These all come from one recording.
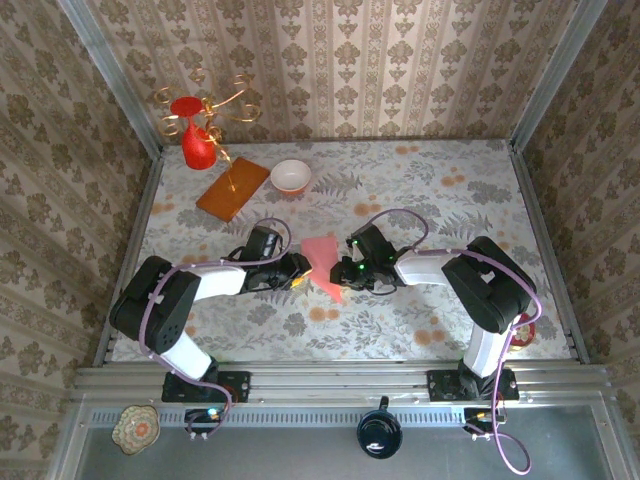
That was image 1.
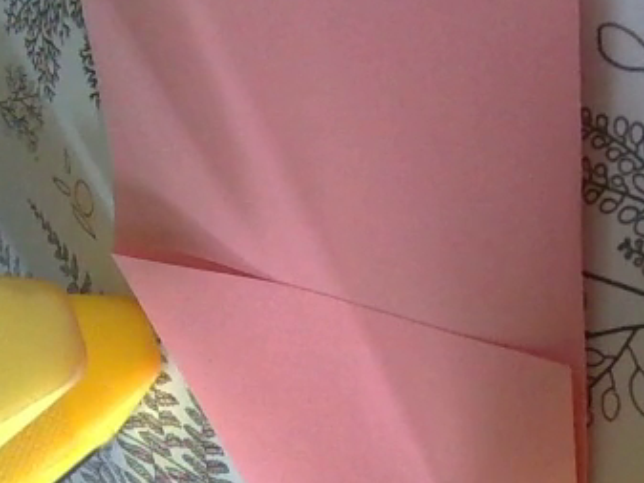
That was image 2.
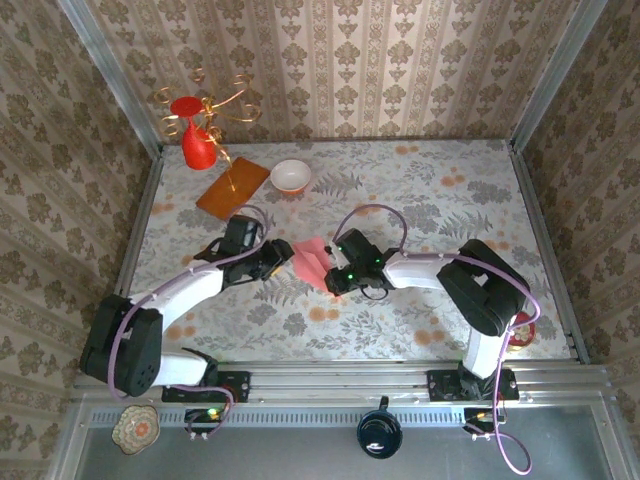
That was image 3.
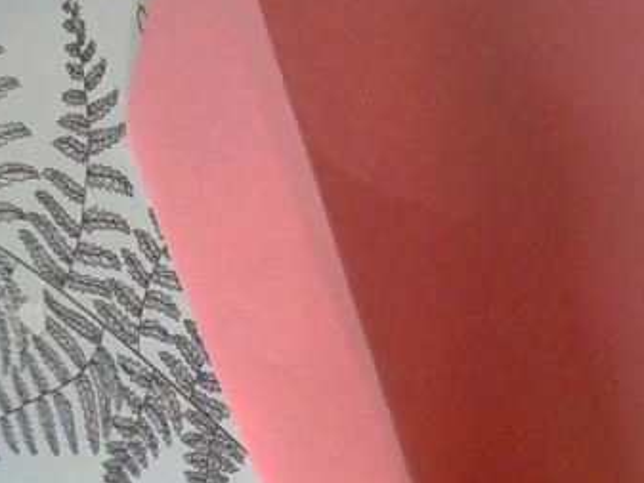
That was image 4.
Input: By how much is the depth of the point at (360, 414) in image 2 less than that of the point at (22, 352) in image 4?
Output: 1.6 inches.
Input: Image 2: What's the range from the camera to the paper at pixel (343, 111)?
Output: 3.6 inches.
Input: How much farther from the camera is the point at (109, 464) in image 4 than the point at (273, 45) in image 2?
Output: 1.1 inches.
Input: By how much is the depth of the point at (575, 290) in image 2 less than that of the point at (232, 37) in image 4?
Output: 1.7 inches.
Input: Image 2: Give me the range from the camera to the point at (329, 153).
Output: 3.8 inches.
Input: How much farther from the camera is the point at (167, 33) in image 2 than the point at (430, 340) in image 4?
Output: 0.9 inches.
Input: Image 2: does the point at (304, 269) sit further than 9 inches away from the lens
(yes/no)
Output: No.
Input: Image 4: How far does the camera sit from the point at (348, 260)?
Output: 4.0 inches.
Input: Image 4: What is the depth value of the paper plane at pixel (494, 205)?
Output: 3.6 inches.
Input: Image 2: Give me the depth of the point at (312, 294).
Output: 4.1 inches.
